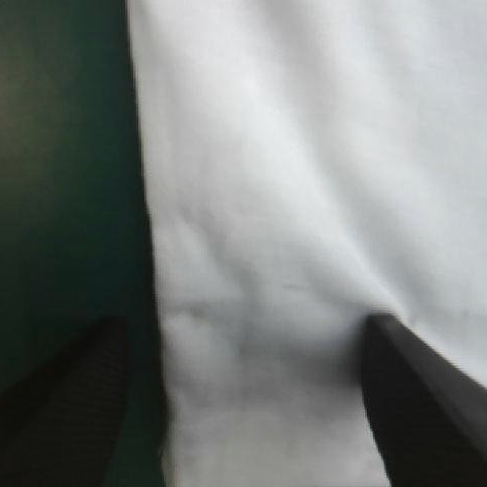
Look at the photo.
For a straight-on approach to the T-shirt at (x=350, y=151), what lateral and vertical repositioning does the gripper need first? 2.1 cm to the right and 4.7 cm up, then it's aligned.
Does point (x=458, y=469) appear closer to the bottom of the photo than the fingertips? Yes.
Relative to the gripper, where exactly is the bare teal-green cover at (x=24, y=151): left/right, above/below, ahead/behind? 4.7 cm to the left, 4.8 cm up and 0.2 cm forward to reach the bare teal-green cover at (x=24, y=151).
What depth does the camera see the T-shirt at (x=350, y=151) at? That's 10.6 cm.
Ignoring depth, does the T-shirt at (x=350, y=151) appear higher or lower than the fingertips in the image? The T-shirt at (x=350, y=151) is higher in the image.
